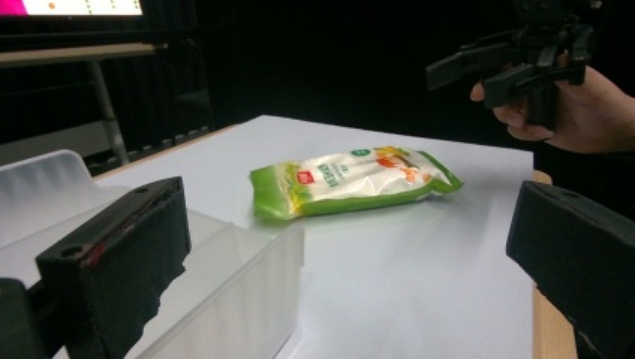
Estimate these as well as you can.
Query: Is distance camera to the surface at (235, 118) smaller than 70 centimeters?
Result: no
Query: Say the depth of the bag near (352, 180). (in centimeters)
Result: roughly 35.3 centimeters
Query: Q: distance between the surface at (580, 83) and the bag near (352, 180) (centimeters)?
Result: roughly 20.9 centimeters
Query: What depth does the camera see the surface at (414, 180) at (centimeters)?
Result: roughly 34.4 centimeters
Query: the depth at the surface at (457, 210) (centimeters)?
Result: roughly 35.0 centimeters
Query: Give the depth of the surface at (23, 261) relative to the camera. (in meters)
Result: roughly 0.205 meters
